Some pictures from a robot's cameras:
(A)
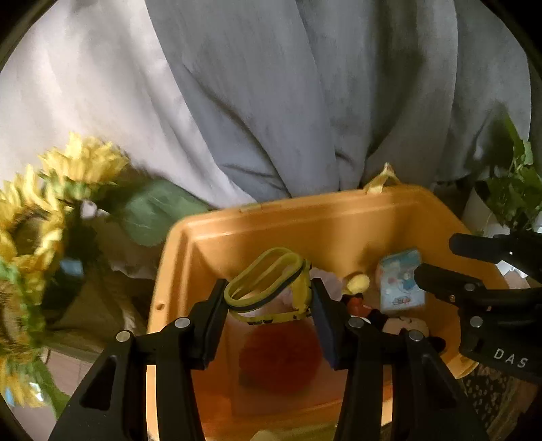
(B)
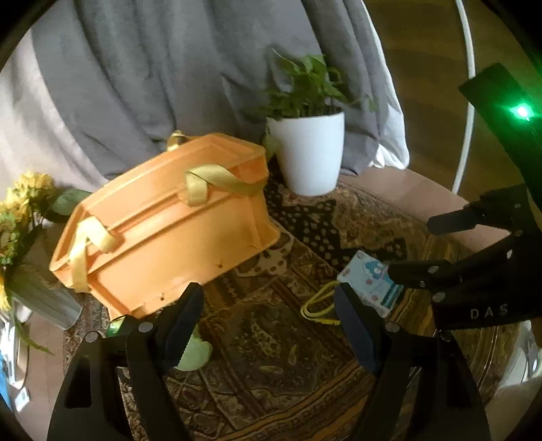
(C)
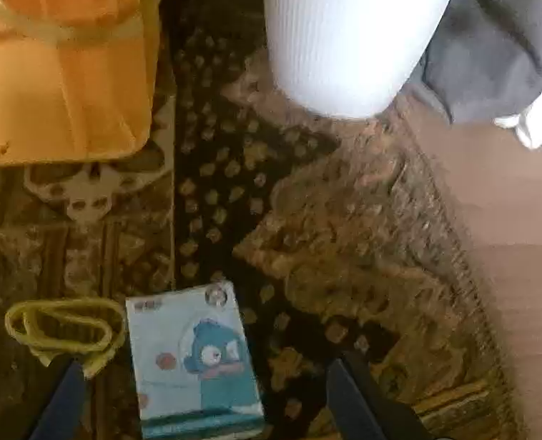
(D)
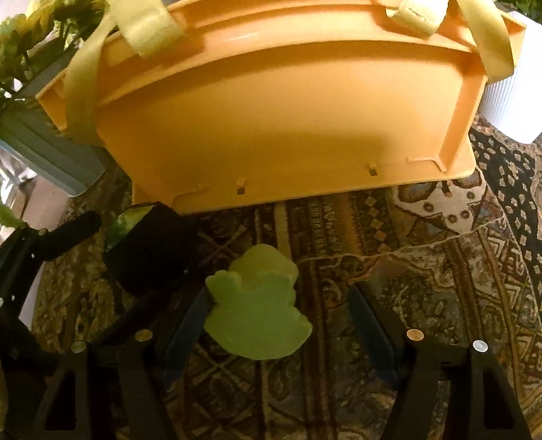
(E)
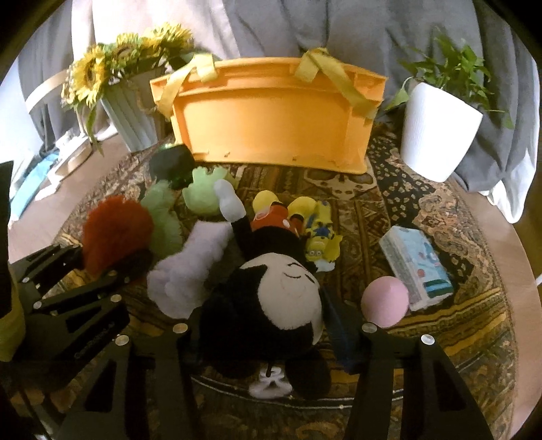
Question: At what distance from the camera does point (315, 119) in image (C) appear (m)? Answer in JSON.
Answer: {"estimate_m": 0.328}

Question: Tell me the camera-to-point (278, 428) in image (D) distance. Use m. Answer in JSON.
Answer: {"estimate_m": 0.100}

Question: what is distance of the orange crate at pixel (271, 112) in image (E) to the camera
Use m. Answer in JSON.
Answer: {"estimate_m": 0.220}

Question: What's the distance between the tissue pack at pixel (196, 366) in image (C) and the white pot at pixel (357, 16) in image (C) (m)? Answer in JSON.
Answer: {"estimate_m": 0.221}

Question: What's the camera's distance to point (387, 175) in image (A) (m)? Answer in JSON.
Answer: {"estimate_m": 0.188}

